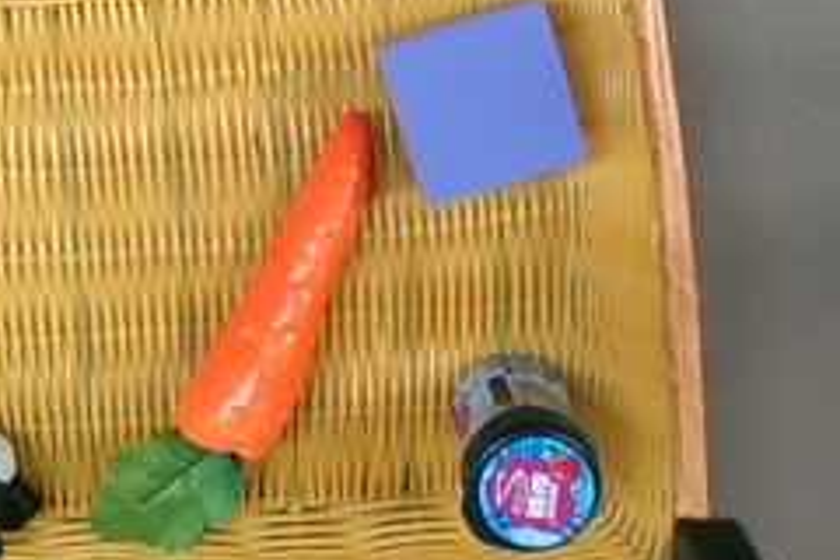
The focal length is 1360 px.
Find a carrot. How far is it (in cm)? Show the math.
Location: (246, 386)
Edges: (211, 448), (369, 176)
Size in the image = √((369 - 211)² + (448 - 176)²) = 315 px
Actual size ≈ 12.0 cm
Distance = focal length × actual size / size in the image = 1360 × 12.0 / 315 = 51.8 cm
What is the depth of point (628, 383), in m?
0.521
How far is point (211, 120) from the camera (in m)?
0.550
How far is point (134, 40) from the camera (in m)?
0.547
